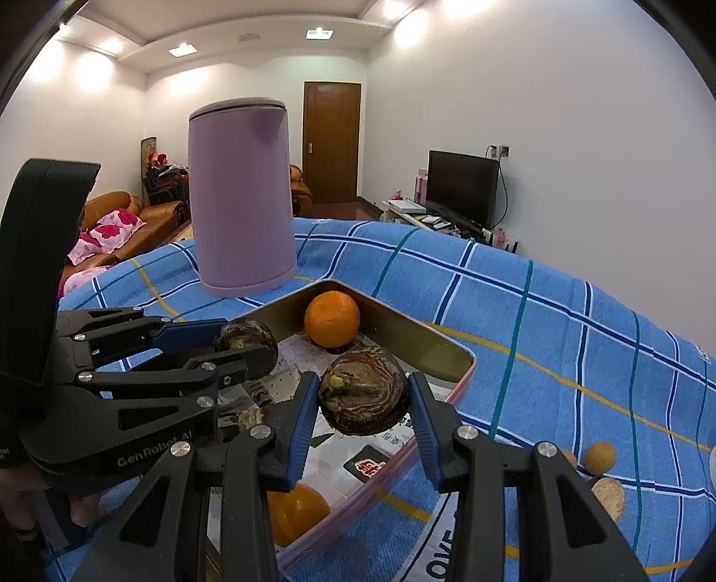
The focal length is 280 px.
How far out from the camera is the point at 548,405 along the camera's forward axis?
177mm

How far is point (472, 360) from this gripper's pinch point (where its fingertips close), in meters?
0.081

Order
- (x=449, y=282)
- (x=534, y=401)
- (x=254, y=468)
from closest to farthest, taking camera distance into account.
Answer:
(x=254, y=468)
(x=534, y=401)
(x=449, y=282)

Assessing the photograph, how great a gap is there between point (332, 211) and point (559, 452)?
12.764ft

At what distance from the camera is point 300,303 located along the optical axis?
0.762ft

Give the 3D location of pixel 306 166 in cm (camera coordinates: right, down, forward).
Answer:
(-83.3, -216.3, 374.1)

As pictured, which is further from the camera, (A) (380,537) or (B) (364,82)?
(B) (364,82)

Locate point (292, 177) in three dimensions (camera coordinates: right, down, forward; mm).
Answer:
(-917, -1744, 3312)

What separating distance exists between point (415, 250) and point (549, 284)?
0.531 ft

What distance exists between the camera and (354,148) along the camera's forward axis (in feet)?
12.442

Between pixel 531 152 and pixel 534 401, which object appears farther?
pixel 531 152

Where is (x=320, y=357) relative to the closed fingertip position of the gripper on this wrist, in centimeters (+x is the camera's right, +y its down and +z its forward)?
(-3.5, 0.4, 9.5)

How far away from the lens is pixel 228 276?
0.963 feet

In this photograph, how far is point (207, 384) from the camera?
10.5 centimetres

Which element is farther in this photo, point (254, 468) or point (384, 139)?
point (384, 139)

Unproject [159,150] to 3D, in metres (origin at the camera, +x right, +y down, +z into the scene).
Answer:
(-3.075, -2.406, 2.822)

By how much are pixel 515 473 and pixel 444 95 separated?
2574 millimetres

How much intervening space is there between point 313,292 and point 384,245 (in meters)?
0.132

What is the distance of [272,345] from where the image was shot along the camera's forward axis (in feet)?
0.555

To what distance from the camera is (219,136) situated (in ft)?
0.694

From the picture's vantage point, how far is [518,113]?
113.5 centimetres

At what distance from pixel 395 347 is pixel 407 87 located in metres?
3.141

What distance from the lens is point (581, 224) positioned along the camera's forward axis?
0.973m

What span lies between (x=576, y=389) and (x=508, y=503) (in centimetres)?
13.2

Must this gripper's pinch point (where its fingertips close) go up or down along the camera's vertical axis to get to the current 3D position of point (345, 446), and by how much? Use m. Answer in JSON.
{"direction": "down", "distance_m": 0.050}

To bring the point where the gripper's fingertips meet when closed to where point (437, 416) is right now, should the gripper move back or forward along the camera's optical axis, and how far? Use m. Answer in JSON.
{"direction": "back", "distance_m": 0.042}

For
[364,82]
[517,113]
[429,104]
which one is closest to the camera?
[517,113]
